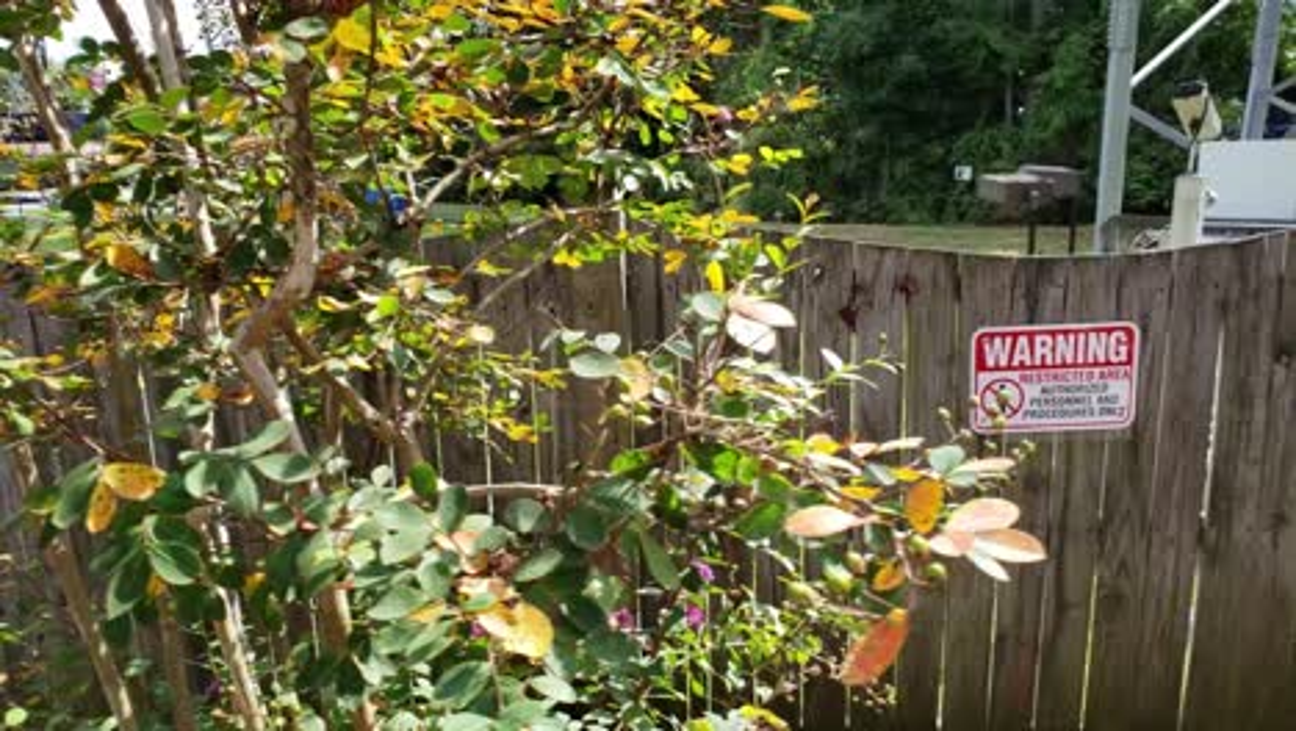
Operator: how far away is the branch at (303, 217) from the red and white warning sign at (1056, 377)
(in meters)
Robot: 1.9 meters.
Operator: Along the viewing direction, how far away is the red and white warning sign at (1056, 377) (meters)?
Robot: 3.4 meters.
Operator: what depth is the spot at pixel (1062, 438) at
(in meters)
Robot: 3.5 meters.
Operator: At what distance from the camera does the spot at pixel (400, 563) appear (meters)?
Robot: 2.0 meters.
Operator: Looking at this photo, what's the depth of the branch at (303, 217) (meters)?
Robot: 2.2 meters.
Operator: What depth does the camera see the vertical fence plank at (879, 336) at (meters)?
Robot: 3.5 meters.
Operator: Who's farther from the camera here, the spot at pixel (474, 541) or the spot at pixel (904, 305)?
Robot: The spot at pixel (904, 305).
